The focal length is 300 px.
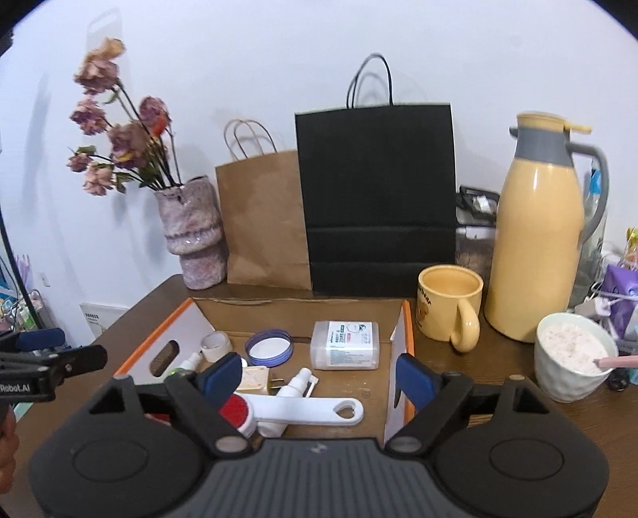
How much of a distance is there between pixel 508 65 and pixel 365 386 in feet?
1.995

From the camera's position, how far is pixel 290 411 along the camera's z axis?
0.274m

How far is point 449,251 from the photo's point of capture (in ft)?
1.484

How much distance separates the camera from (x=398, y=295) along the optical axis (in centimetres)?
51.1

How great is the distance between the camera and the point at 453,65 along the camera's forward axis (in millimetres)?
385

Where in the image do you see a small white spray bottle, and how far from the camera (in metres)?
(297, 384), 0.321 metres

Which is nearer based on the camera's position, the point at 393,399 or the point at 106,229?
the point at 393,399

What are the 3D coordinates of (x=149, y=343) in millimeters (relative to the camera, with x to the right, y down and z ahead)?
(-228, 74, 344)

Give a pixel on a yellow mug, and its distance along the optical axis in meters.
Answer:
[448, 307], 0.360 meters

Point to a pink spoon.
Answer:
(619, 362)

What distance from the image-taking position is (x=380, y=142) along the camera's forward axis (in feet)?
1.332

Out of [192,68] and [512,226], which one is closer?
[512,226]

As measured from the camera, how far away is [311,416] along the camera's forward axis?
0.268 metres

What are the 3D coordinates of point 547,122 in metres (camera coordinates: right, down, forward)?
(0.274, -0.200, 0.237)

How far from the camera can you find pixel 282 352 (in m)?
0.393

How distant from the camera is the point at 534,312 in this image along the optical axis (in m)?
0.326

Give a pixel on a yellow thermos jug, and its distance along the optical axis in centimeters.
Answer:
(538, 231), 28.8 centimeters

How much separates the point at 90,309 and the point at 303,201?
1.156m

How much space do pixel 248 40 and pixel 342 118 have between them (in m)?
0.311

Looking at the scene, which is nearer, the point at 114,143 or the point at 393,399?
the point at 393,399

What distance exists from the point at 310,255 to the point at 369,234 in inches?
4.49
